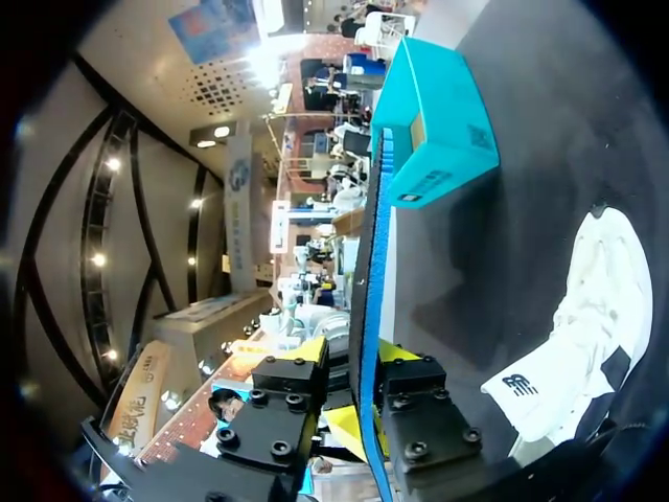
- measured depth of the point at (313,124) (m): 5.5
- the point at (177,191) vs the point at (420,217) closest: point at (420,217)
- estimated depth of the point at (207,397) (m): 2.7
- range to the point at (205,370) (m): 3.7
